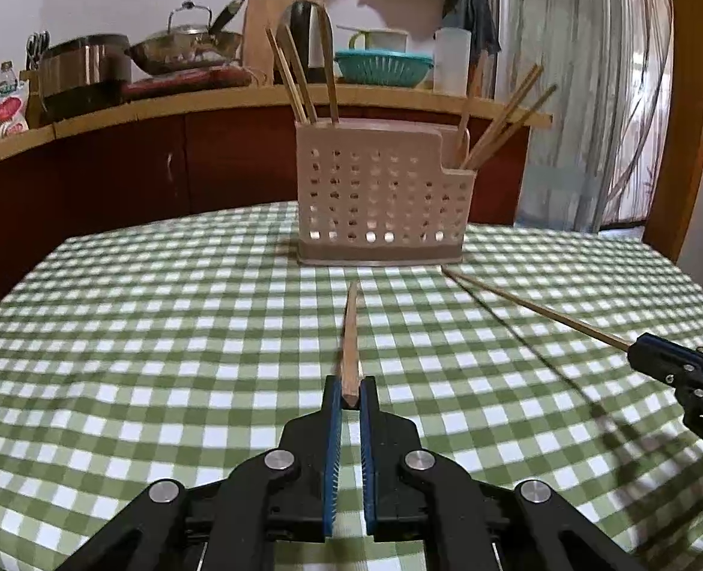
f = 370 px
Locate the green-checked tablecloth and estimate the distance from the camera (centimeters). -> 141,330, 28 cm
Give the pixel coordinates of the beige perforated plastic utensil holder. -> 380,204
